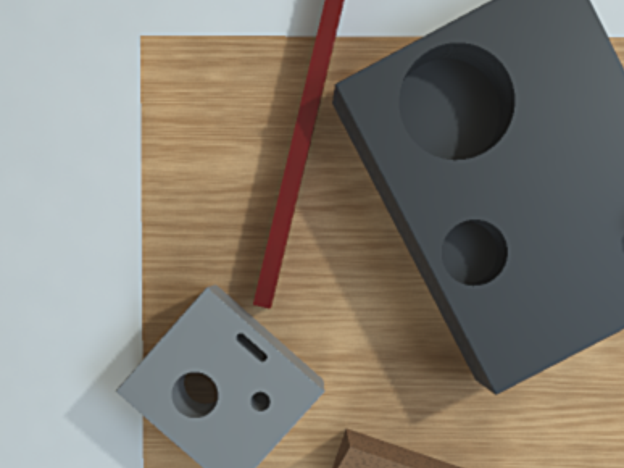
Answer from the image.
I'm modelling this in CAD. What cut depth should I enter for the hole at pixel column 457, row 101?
about 0.024 m

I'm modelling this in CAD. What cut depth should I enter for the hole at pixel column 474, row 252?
about 0.018 m

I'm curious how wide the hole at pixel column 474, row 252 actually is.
about 0.031 m

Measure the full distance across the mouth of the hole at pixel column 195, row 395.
about 0.023 m

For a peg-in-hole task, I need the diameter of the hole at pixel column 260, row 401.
about 0.010 m

